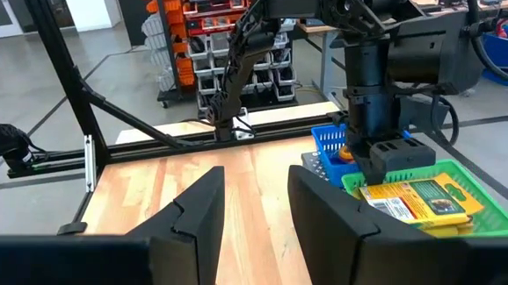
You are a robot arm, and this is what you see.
- To bring the green basket at pixel [491, 218] to the middle of the view, should the image content be dragged right or left?
- left
- With x growing to the right, is centre_x minus the green basket at pixel [491, 218]'s x greater than zero?
- no
